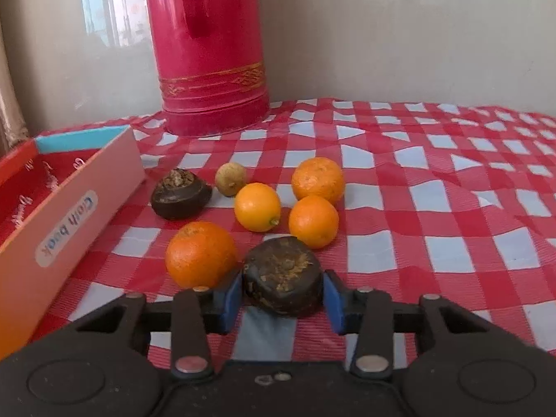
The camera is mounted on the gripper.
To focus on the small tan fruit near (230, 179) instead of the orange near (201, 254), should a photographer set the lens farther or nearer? Farther
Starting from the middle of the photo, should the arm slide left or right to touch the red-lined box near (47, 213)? Left
